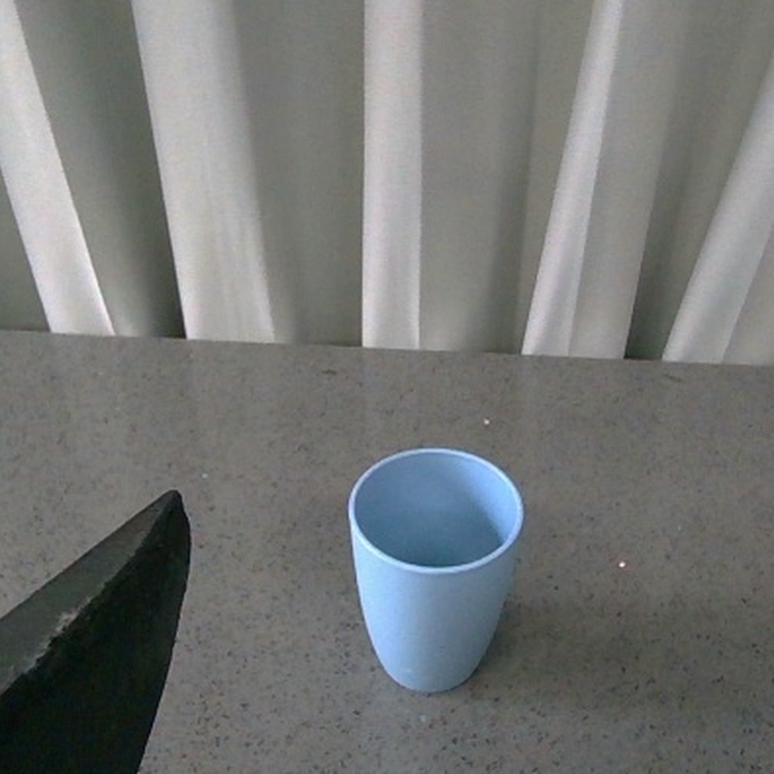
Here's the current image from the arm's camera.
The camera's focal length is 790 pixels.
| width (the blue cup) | 2.7 in |
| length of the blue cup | 4.5 in |
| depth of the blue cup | 15.5 in |
